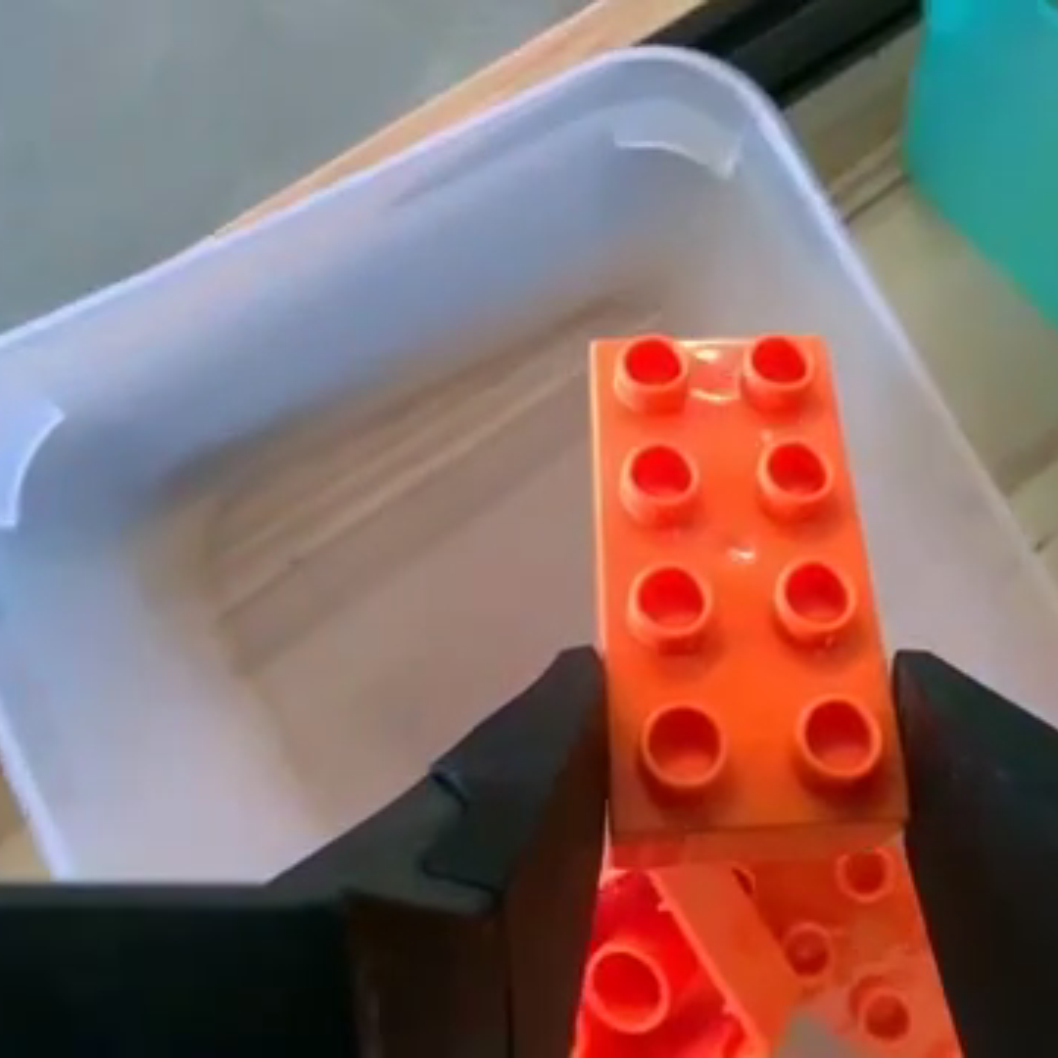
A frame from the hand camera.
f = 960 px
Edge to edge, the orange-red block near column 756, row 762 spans 3.0 cm.
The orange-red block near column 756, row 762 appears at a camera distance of 9.7 cm.
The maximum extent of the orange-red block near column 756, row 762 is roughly 6.2 cm.
